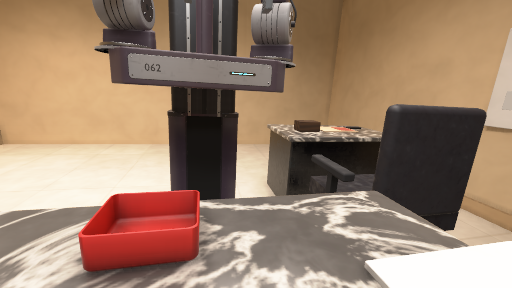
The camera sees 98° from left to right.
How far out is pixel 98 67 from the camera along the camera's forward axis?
3451 millimetres

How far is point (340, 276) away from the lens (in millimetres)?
251

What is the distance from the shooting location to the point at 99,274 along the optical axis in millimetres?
237

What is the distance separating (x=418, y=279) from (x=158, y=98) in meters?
4.037

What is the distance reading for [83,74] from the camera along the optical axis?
11.250 ft

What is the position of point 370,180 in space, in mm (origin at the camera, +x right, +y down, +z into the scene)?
(664, 212, 1304)

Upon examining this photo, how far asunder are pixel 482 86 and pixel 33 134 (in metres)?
5.673

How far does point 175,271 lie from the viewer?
0.246m

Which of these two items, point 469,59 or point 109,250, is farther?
point 469,59

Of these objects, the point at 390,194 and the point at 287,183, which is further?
the point at 287,183

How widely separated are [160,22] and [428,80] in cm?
374.3

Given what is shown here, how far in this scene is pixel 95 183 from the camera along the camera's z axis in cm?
225.9

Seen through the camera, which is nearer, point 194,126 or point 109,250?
point 109,250

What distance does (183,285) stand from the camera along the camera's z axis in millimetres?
229

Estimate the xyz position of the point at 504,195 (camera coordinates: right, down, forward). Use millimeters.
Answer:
(2079, 431, 1880)

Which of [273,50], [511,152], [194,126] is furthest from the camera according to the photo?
[511,152]

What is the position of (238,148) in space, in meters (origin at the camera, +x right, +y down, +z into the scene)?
(-0.306, 0.079, 3.933)

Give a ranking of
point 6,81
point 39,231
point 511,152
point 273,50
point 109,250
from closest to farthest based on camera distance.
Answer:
point 109,250
point 39,231
point 273,50
point 511,152
point 6,81

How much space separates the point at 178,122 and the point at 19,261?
22.90 inches

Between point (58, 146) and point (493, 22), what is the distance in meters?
5.427

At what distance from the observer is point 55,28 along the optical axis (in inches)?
126.94

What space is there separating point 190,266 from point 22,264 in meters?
0.180

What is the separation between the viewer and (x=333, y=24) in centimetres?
410.6
